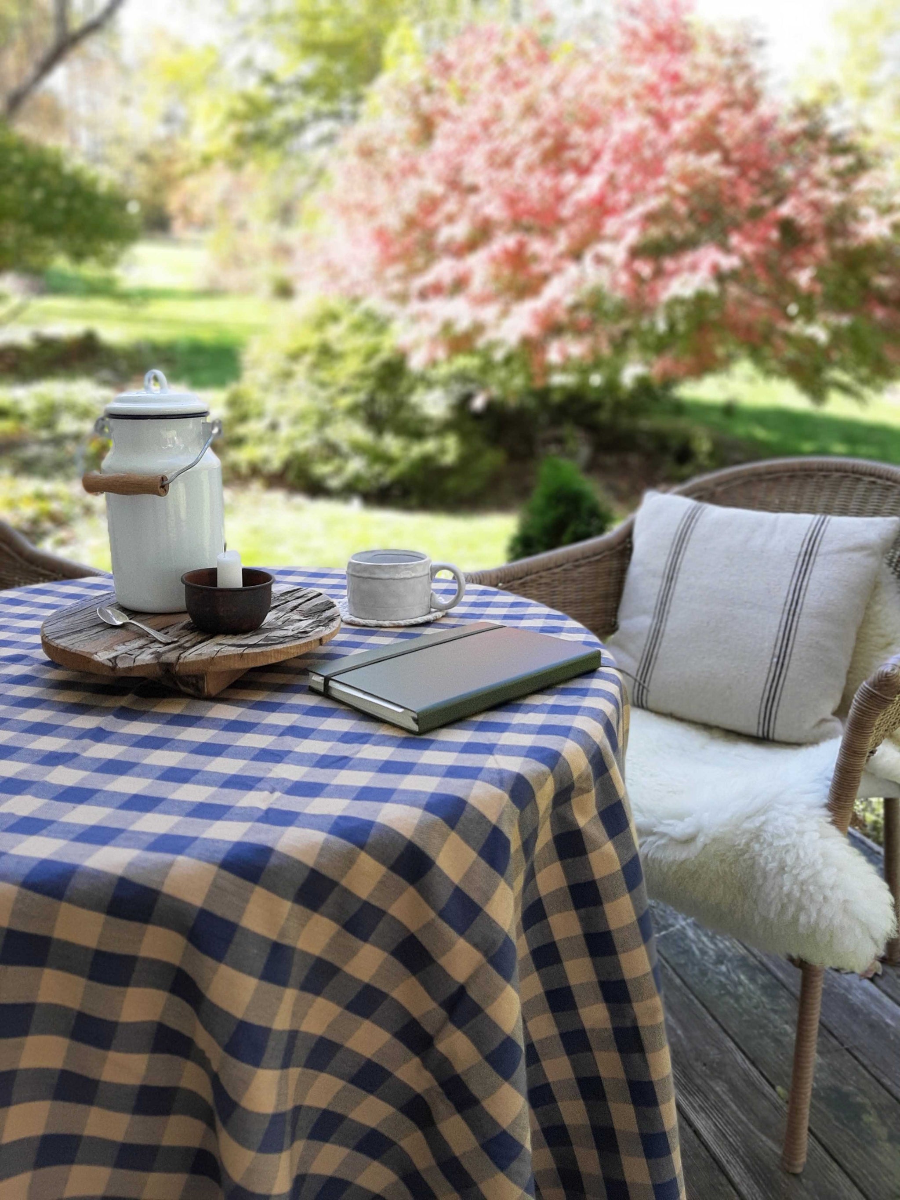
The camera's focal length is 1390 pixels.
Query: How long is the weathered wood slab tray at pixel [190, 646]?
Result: about 0.3 metres
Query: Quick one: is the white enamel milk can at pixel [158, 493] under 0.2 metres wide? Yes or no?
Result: yes
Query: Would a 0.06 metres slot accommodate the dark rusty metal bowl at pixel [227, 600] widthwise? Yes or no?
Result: no
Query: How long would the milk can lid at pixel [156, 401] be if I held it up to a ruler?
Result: about 0.1 metres
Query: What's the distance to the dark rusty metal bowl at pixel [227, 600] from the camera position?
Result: about 1.3 metres
